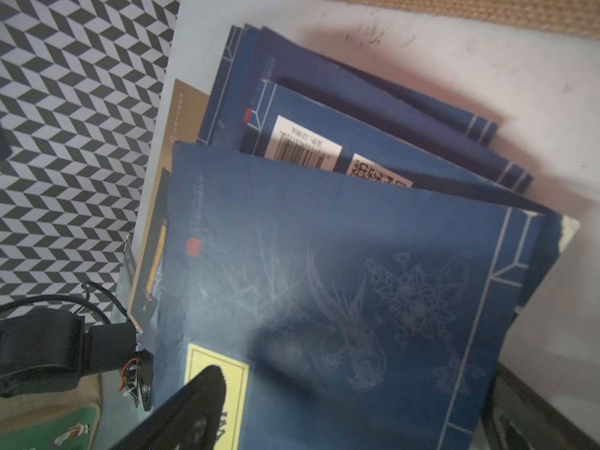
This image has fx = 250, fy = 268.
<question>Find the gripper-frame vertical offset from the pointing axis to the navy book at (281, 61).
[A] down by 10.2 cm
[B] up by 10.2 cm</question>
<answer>[B]</answer>
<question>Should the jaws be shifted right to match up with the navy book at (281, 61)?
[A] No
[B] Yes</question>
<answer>[A]</answer>
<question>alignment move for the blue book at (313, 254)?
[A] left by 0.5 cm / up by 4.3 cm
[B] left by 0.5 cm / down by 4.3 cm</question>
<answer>[A]</answer>
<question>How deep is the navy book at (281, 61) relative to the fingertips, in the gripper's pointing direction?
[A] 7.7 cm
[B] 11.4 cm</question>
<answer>[A]</answer>
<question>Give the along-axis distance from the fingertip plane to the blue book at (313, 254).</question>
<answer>1.1 cm.</answer>
